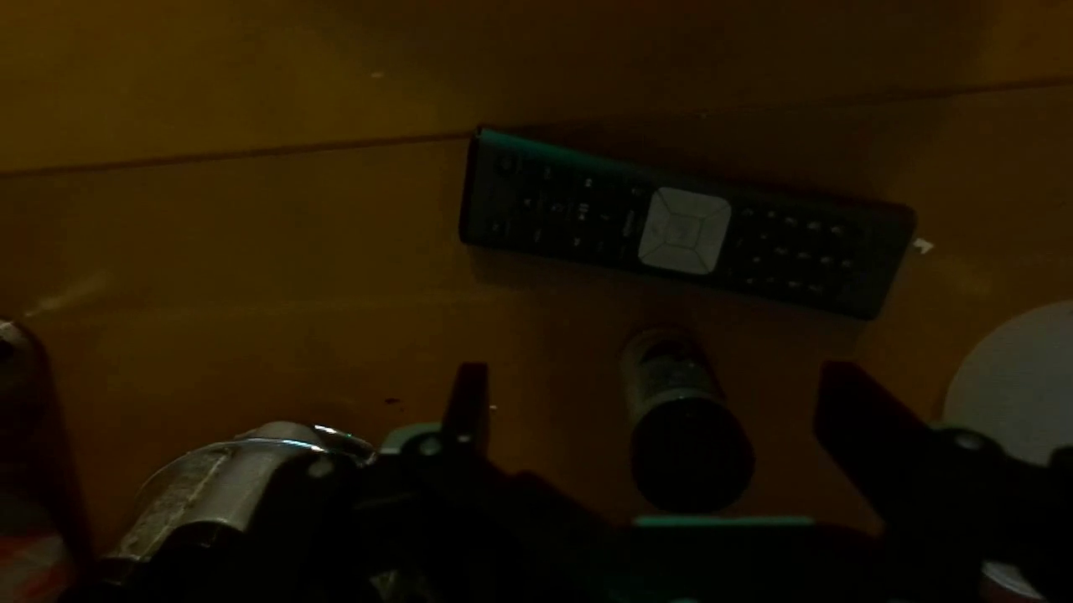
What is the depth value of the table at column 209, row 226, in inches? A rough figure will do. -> 12 in
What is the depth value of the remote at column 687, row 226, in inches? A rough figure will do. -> 10 in
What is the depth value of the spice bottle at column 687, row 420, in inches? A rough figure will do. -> 9 in
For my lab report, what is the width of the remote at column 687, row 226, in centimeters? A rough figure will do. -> 4 cm
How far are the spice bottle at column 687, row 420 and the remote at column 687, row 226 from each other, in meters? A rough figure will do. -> 0.09 m
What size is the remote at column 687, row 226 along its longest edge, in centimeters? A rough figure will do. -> 19 cm
